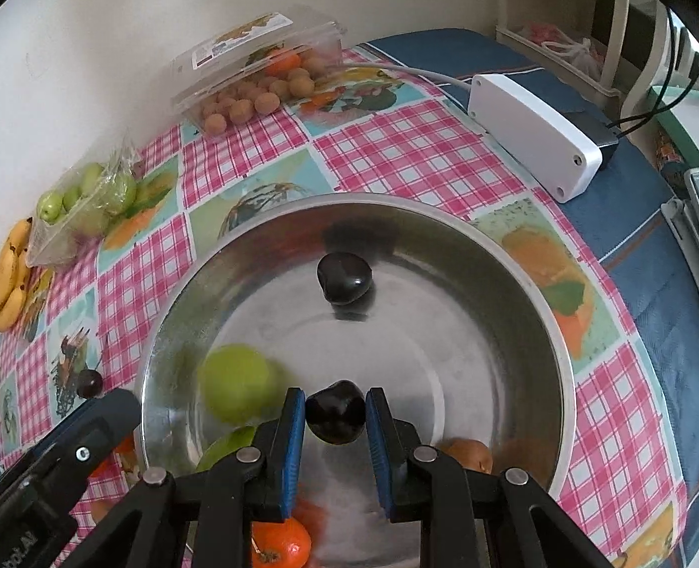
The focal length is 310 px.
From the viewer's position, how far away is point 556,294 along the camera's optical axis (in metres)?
0.16

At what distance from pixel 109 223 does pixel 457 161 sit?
0.35 m

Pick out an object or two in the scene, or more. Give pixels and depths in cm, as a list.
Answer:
- dark plum (336,417): 11.6 cm
- small brown fruit (471,454): 11.6 cm

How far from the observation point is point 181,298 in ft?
0.55

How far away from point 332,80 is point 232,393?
32.9cm

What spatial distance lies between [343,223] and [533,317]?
0.379ft

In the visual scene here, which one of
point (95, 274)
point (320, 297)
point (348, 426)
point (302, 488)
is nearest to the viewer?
point (348, 426)

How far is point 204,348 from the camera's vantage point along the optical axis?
180 millimetres

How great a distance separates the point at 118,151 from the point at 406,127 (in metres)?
0.29

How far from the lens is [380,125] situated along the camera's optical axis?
23.8 cm

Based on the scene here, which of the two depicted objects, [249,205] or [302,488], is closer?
[302,488]

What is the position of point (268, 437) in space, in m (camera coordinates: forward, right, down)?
(0.084, -0.025, 0.047)

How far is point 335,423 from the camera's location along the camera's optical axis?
11.6 centimetres

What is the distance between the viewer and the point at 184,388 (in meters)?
0.17

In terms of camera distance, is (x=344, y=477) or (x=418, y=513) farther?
(x=344, y=477)

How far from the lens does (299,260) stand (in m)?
0.19

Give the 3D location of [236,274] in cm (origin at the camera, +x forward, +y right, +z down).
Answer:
(18.1, -7.0, -0.7)

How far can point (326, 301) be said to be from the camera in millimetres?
181
